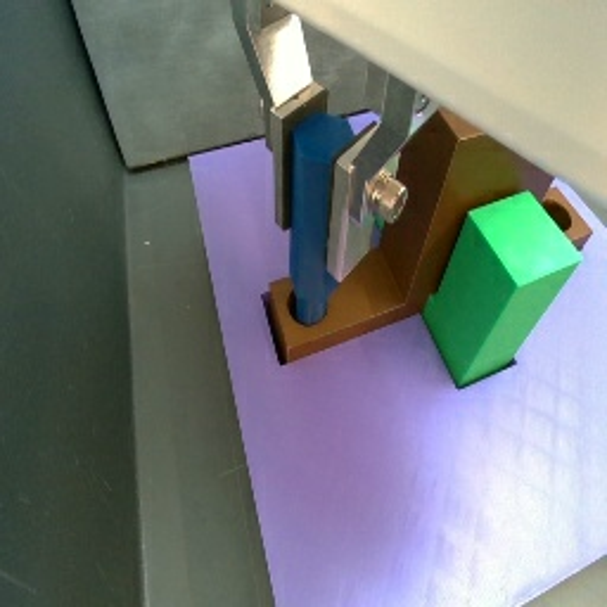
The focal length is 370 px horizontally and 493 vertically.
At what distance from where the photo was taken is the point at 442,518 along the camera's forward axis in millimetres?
144

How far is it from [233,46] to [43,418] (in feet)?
0.87

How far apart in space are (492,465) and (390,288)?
73 mm

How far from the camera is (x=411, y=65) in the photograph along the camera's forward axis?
0.07m

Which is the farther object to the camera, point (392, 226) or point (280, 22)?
point (392, 226)

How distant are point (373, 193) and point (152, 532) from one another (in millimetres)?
166

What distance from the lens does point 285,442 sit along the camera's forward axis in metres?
0.16

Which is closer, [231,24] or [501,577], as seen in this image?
[501,577]

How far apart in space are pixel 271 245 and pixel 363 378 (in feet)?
0.25

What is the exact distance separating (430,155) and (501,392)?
3.54 inches

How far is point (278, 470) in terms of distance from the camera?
15.1 centimetres

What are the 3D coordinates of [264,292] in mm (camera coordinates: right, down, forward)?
(-17, -5, 193)

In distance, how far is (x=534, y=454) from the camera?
156 millimetres

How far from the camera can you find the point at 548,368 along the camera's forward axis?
0.17m

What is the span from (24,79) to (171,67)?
118 millimetres

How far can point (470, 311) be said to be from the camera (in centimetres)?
15.2

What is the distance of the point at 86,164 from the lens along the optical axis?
258 mm

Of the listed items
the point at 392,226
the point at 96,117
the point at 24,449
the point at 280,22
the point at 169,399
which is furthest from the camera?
the point at 96,117

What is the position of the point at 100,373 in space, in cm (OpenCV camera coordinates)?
(-10.6, 2.7, 20.1)

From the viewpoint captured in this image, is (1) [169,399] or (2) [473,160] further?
(1) [169,399]

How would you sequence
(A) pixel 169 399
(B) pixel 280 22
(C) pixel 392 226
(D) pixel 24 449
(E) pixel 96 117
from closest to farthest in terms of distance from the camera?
(B) pixel 280 22 → (D) pixel 24 449 → (C) pixel 392 226 → (A) pixel 169 399 → (E) pixel 96 117

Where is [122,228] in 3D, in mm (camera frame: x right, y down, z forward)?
(-133, -44, 282)

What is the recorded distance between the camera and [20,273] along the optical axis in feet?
0.55
